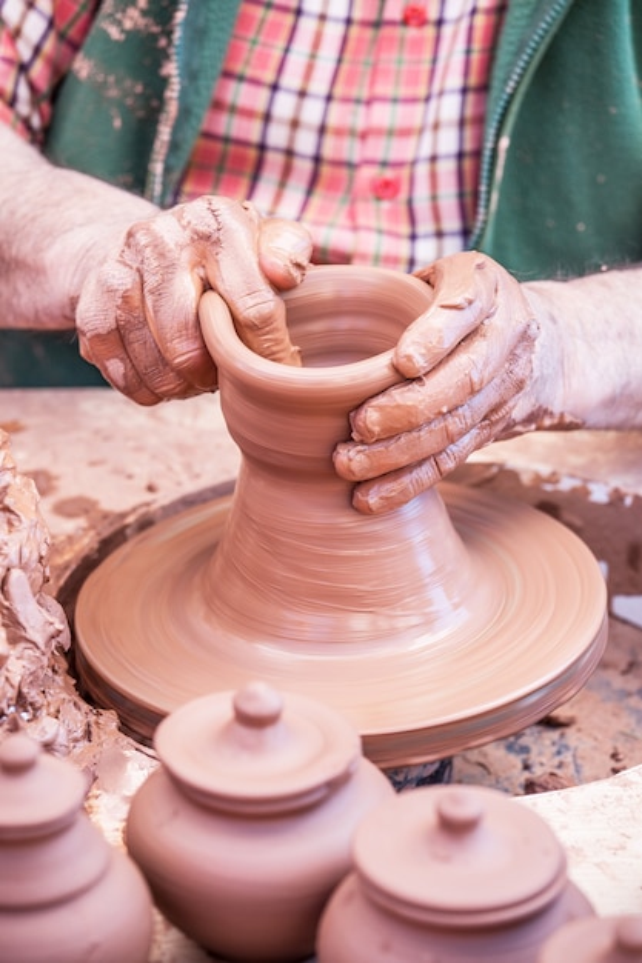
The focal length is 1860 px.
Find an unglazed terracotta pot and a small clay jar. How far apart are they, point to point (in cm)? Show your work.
Unglazed terracotta pot: at (304, 494), depth ≈ 101.6 cm
Small clay jar: at (450, 882), depth ≈ 72.1 cm
Gap across the image ≈ 15.9 cm
Depth gap = 101.6 − 72.1 = 29.5 cm
Total distance = √(gap across the image² + depth gap²) = √(15.9² + 29.5²) = 33.5 cm
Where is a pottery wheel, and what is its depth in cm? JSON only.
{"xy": [394, 679], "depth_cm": 100.3}
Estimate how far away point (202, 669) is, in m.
1.020
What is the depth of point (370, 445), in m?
0.986
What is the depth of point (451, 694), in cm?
99.3
